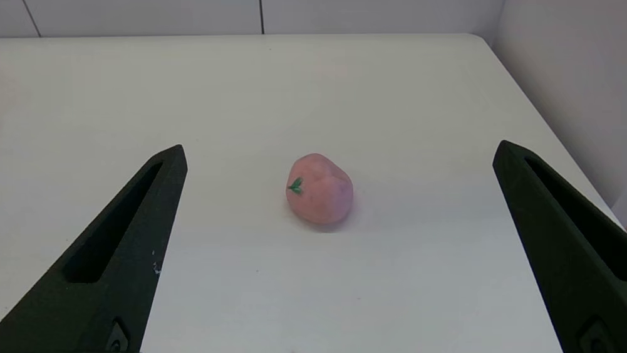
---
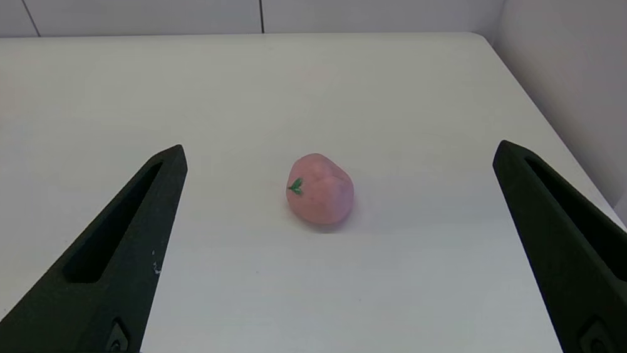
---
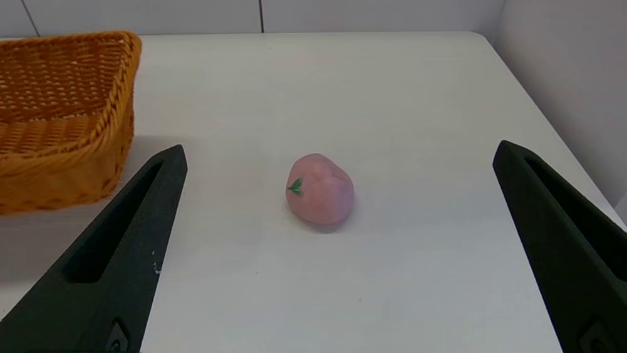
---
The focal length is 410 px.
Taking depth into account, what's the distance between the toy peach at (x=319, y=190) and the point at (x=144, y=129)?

around 25.5 centimetres

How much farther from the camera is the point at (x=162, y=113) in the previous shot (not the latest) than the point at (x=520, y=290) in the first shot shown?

19.0 centimetres

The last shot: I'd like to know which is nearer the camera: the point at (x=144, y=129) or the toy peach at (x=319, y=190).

the toy peach at (x=319, y=190)

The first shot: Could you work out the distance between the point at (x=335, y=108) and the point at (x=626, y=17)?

around 29.7 centimetres

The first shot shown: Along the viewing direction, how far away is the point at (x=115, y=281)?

around 7.6 centimetres

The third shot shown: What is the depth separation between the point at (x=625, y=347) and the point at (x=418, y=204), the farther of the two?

around 28.6 centimetres

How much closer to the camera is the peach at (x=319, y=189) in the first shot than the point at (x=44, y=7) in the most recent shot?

33.5 centimetres

